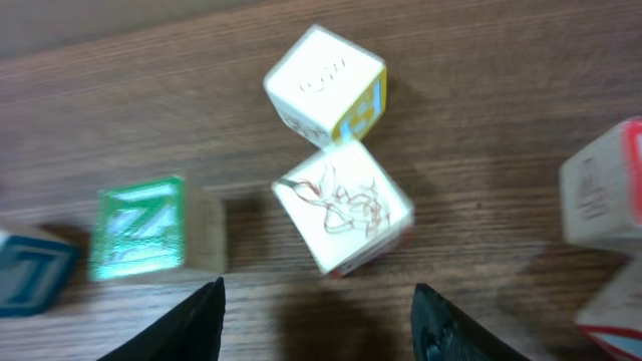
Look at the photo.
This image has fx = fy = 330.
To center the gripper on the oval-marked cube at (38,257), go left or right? Going by the photo, left.
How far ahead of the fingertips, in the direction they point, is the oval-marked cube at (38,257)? Approx. 2.6cm.
